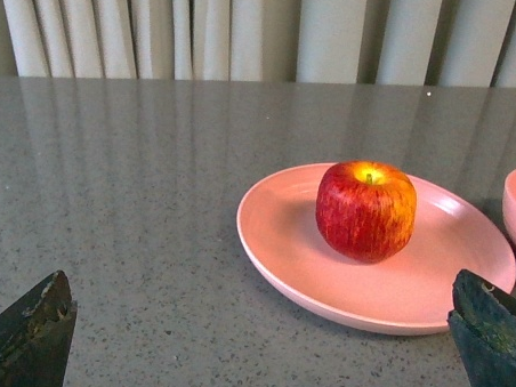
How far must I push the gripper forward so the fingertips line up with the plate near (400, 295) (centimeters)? 15.2 centimeters ahead.
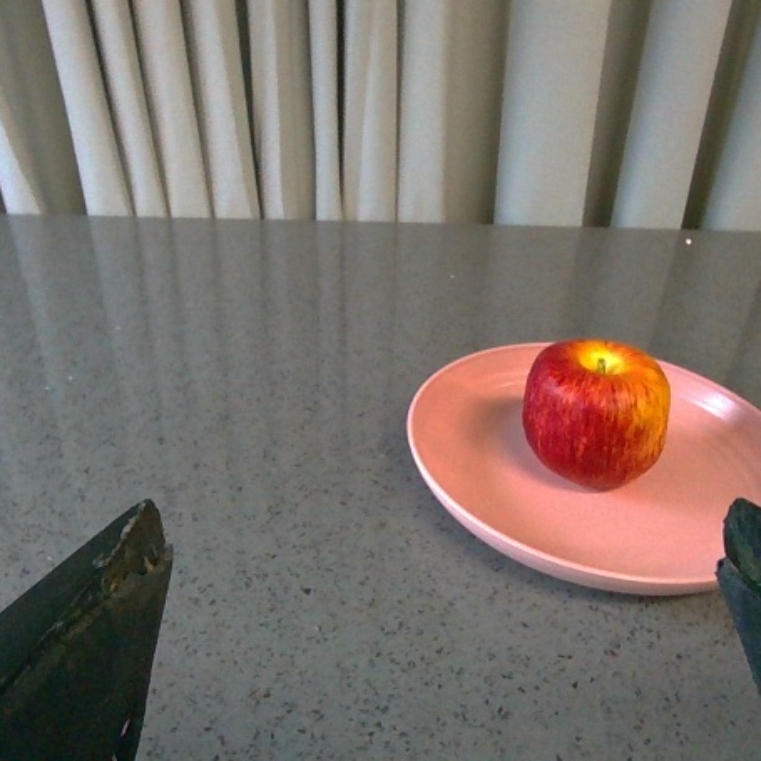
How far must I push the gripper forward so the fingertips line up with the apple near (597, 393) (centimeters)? 18.0 centimeters ahead.
